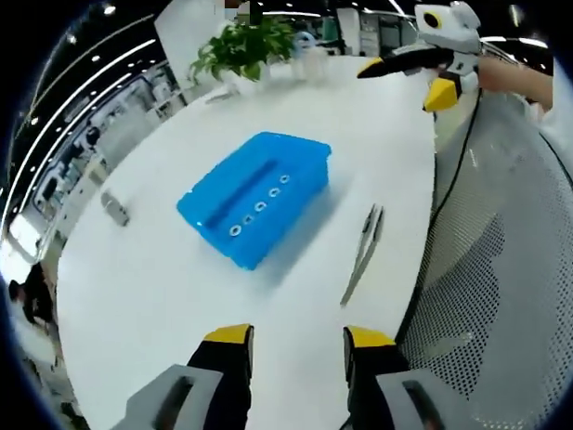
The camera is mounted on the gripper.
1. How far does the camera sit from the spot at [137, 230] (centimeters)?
30.2 cm
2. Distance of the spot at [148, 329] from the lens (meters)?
0.177 m
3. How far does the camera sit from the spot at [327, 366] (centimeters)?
12.7 cm
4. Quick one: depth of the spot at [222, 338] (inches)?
3.2 in
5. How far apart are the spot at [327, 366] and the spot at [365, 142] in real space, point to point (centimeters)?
32.4 cm
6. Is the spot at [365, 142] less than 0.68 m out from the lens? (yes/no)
Yes
